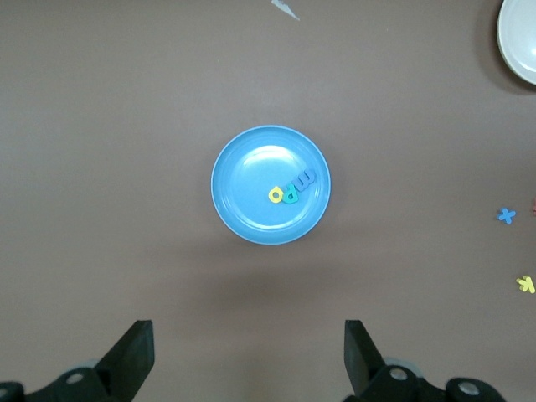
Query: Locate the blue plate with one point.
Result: x=247, y=167
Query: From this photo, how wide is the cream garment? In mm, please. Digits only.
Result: not visible
